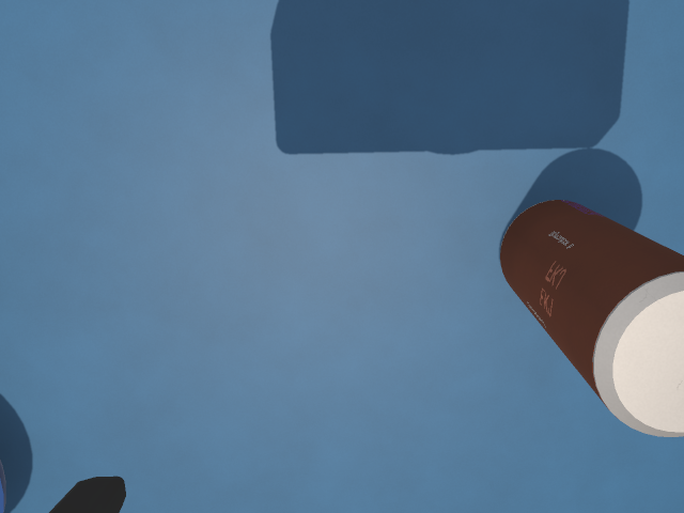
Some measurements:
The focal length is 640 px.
(1) Estimate the real-world distance between the can at (638, 319) and point (305, 397). Use inches.
Solution: around 7.7 inches
(2) Estimate the distance between the camera and the can at (638, 319). Use inches.
Solution: around 7.0 inches
(3) At what distance from the camera does point (643, 475) appear in inches?
Solution: around 13.4 inches
(4) Check whether the distance from the camera to point (207, 439) is below 24 inches. (yes/no)
Solution: yes
